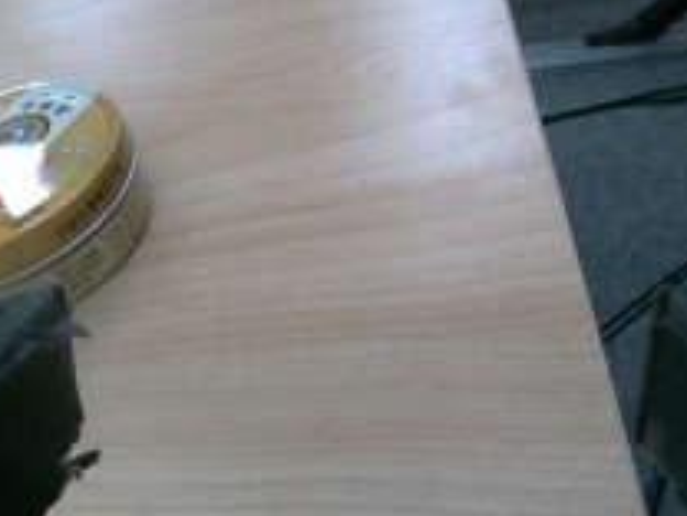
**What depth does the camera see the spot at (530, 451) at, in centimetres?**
12.6 centimetres

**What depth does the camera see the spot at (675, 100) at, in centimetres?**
117.0 centimetres

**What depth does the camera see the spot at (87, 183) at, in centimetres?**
15.8 centimetres

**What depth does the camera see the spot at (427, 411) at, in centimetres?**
13.4 centimetres

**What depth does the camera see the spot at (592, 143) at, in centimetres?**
112.5 centimetres

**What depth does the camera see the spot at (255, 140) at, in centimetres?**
20.0 centimetres

